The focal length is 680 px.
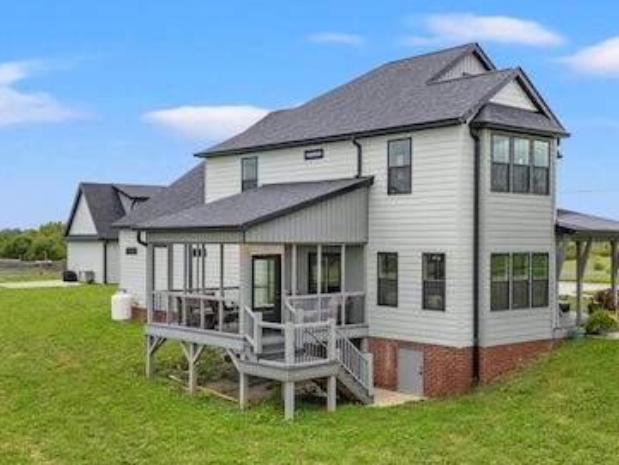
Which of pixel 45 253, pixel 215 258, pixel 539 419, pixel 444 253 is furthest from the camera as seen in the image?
pixel 45 253

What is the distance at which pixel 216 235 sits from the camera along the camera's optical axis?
1612cm

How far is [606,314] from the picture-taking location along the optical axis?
59.1 feet

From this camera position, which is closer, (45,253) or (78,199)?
(78,199)

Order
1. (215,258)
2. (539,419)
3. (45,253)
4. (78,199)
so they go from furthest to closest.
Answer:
(45,253) > (78,199) > (215,258) > (539,419)

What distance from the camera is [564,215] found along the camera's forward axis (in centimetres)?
1946

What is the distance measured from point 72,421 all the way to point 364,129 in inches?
380

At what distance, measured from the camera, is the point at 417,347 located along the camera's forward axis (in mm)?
16474

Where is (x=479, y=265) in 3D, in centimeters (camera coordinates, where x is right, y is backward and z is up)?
(404, -1591, -78)

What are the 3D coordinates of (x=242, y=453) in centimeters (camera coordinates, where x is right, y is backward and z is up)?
(-119, -1223, -397)

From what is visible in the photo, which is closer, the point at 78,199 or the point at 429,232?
the point at 429,232

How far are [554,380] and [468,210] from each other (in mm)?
4355

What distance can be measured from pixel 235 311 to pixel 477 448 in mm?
8054

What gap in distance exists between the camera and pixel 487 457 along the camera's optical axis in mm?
11183

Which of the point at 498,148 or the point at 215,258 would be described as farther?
the point at 215,258

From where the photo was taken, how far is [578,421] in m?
12.5

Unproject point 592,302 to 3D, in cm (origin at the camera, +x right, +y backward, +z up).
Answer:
(826, -1926, -205)

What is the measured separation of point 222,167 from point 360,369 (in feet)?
29.6

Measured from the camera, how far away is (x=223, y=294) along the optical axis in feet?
61.2

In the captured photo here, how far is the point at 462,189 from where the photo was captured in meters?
15.7

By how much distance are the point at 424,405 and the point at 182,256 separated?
11062 mm

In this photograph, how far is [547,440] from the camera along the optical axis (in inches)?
462

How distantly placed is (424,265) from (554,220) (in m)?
3.97
